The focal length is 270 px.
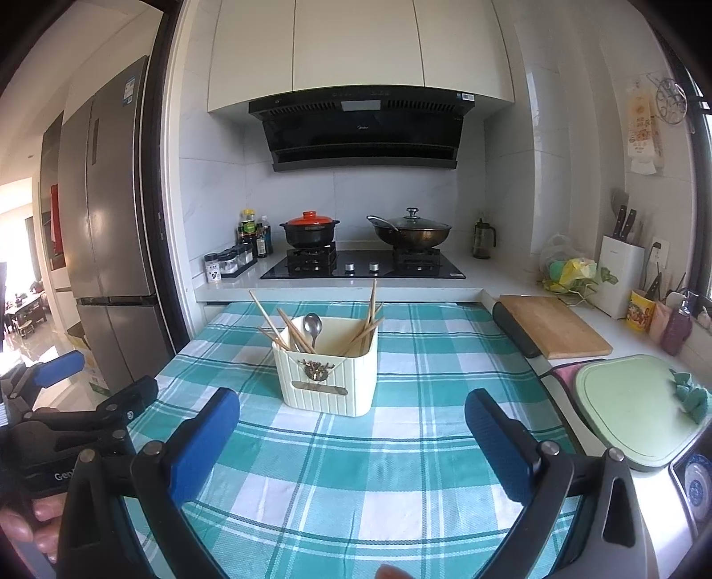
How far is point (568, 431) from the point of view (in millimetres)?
332

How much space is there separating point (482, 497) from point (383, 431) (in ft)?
0.637

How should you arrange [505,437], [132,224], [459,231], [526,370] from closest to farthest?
[505,437], [526,370], [132,224], [459,231]

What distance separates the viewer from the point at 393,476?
0.329 meters

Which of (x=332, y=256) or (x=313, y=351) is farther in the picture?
(x=332, y=256)

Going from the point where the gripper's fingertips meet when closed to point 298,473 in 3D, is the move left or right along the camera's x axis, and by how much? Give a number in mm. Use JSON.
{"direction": "left", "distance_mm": 77}

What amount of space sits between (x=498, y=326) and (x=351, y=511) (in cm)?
61.3

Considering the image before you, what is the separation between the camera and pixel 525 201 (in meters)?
0.835

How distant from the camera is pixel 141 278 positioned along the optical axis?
2.792ft

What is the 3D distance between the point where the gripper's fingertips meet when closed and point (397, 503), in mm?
276

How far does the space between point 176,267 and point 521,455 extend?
1021mm

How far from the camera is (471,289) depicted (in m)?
0.835

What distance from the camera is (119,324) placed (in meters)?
0.962

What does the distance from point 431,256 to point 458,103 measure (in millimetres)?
638

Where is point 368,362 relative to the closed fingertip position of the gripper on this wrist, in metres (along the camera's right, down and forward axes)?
(0.026, 0.047, 0.284)

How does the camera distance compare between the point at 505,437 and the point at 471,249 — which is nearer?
the point at 505,437

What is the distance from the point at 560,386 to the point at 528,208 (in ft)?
2.415

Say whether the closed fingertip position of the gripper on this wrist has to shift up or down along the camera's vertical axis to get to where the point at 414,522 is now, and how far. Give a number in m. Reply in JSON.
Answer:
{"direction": "down", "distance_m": 0.230}

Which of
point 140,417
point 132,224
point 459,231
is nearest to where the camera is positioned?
point 140,417

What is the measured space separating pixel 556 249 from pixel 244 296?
44.43 inches

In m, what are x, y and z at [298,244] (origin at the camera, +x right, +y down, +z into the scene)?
(-0.215, -0.260, 1.089)

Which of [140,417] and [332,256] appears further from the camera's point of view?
[332,256]

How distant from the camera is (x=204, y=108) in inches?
30.57

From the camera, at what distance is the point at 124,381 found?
3.693ft

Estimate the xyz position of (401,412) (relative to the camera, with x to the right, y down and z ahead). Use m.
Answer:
(0.087, 0.181, 0.448)

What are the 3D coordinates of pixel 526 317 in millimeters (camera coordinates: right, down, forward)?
(435, 24, 579)

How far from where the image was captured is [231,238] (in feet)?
3.910
